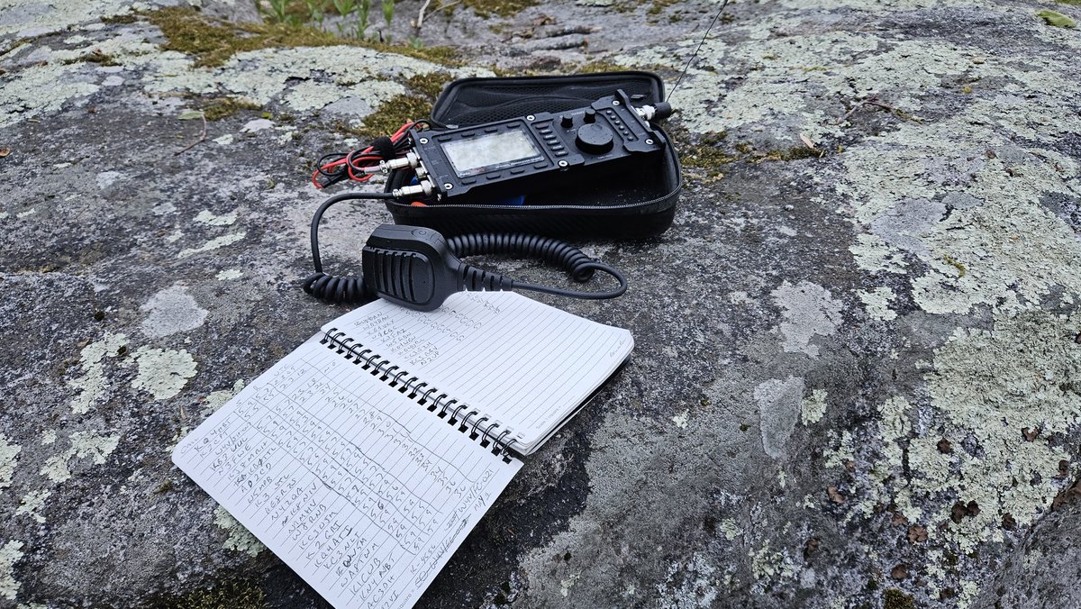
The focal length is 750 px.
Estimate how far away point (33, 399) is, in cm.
46.5
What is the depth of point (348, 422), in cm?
43.0
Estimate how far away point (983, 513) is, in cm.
43.6
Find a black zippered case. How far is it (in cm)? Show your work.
Location: (561, 205)
Edges: (393, 173), (680, 177)
Size in pixels = √((680 - 393)² + (177 - 173)²) = 287 px
Physical size ≈ 23.5 cm
Distance = focal length · physical size / size in pixels = 750 · 23.5 / 287 = 61.4 cm
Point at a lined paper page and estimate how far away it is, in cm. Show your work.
Location: (496, 355)
Edges: (330, 324), (609, 375)
Size in pixels = √((609 - 330)² + (375 - 324)²) = 284 px
Physical size ≈ 17.7 cm
Distance = focal length · physical size / size in pixels = 750 · 17.7 / 284 = 46.7 cm
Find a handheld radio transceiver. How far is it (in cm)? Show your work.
Location: (535, 150)
Edges: (395, 192), (669, 113)
Size in pixels = √((669 - 395)² + (192 - 113)²) = 285 px
Physical size ≈ 22.6 cm
Distance = focal length · physical size / size in pixels = 750 · 22.6 / 285 = 59.5 cm
